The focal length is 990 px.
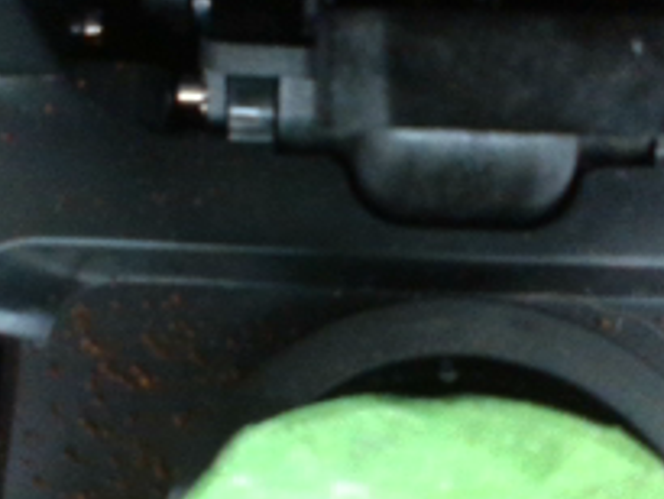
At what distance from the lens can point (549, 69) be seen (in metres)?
0.072

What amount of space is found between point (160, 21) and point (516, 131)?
0.176 ft

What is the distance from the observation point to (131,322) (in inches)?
4.15

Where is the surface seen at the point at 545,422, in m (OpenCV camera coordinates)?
(0.014, 0.011, 0.068)

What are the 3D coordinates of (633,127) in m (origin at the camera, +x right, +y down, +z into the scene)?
(0.021, -0.009, 0.072)

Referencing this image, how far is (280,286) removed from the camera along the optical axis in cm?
10.7

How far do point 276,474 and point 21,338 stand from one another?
44mm

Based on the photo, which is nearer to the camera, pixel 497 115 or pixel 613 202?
pixel 497 115

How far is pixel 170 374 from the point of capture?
10.5 cm

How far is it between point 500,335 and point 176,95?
4.2 centimetres

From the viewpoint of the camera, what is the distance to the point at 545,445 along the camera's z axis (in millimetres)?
68

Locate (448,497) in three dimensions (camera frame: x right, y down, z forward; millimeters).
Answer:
(8, 17, 70)

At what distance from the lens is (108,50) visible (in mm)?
107

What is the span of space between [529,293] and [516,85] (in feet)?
0.130

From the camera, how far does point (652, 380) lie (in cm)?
9.9

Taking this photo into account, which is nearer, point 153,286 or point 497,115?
point 497,115

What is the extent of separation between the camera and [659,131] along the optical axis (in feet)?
0.235

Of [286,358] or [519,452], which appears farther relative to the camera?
[286,358]

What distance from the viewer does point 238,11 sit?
98mm
